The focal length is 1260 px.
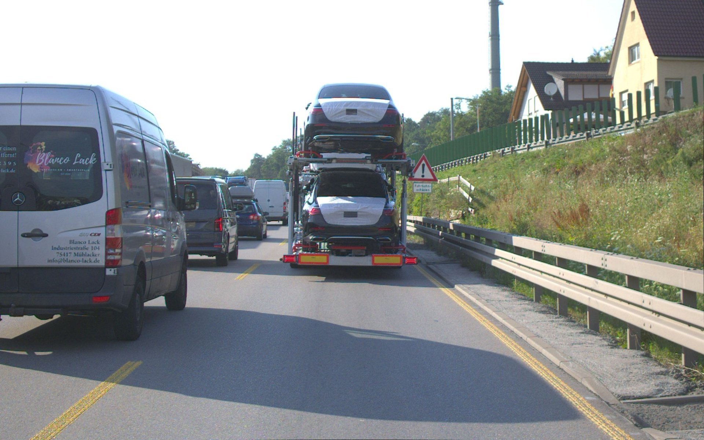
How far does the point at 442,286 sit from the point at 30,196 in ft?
37.3

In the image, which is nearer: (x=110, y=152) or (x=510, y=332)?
(x=110, y=152)

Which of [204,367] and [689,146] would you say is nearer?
[204,367]

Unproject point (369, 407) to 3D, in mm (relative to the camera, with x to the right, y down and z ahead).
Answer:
(143, 1413, 9332)

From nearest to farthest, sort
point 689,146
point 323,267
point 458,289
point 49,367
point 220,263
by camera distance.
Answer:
point 49,367 < point 458,289 < point 323,267 < point 220,263 < point 689,146

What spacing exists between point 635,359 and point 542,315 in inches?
178

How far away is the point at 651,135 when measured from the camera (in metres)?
45.8

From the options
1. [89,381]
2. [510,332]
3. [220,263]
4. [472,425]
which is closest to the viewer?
[472,425]

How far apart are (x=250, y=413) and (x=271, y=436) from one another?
3.29 feet

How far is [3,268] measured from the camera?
11.6 meters

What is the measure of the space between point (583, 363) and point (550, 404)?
6.61 ft

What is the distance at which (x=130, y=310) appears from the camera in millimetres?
12409

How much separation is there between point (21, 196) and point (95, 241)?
0.79m

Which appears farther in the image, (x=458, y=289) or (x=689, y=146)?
(x=689, y=146)

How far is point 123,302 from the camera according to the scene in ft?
39.2

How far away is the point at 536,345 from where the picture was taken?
43.2 feet

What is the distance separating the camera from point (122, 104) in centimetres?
1275

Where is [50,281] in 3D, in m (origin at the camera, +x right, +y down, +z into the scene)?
(-2.77, 0.61, 11.63)

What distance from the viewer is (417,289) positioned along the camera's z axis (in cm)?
2110

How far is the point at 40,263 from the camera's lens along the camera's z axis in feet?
38.2

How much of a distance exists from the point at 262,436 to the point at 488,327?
23.9ft

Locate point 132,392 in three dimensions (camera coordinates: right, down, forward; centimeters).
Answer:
(-171, 138, 987)

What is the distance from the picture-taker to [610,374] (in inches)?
420
